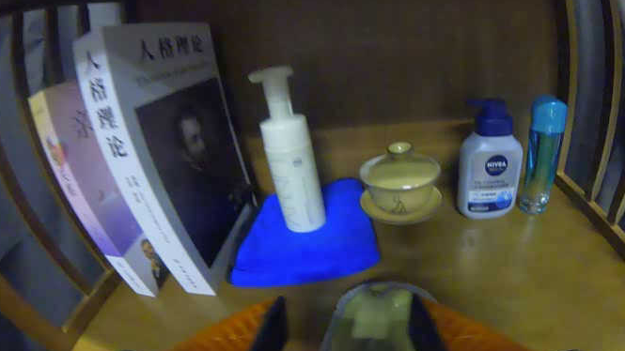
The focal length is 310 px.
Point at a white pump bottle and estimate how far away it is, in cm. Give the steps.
Pixel: (292, 160)
Endpoints: (265, 155), (312, 145)
Size in pixels = √((312 - 265)² + (155 - 145)²) = 48 px
Real size ≈ 4.4 cm
Depth = focal length × real size / size in pixels = 310 × 4.4 / 48 = 28.4 cm
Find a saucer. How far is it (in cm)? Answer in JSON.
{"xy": [402, 219], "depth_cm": 29.9}
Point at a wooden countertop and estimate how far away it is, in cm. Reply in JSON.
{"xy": [544, 281], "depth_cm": 21.1}
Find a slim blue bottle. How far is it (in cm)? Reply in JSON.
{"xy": [543, 156], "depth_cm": 26.0}
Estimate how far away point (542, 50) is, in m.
0.278
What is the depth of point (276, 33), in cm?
29.7
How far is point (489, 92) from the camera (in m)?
0.316
